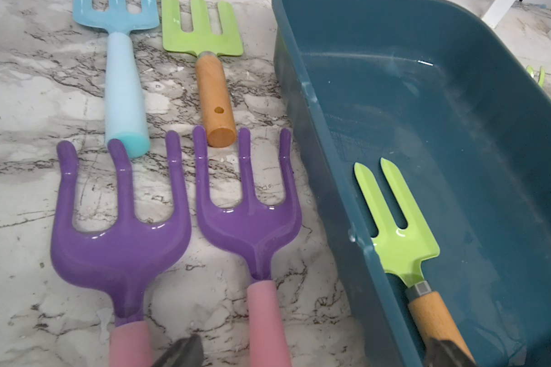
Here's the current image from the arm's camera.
Judging by the camera view, is the green hand rake at x=391, y=229 farther away than 8.6 centimetres from the gripper's fingertips, straight-line?
a) Yes
b) No
Answer:
a
Is the teal storage box at x=509, y=182 to be moved right or left in the image to line up with the gripper, which stays still?
a) right
b) left
Answer:
b
